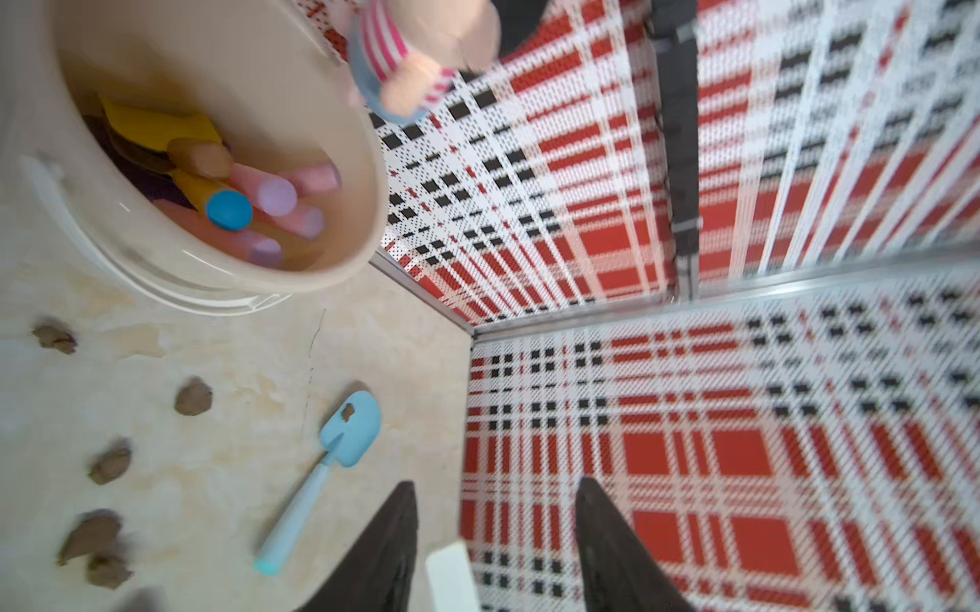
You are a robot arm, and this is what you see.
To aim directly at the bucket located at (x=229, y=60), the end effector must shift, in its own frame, up.
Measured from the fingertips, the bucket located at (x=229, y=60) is 35.5 centimeters away.
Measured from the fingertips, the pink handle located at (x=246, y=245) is 22.4 centimeters away.
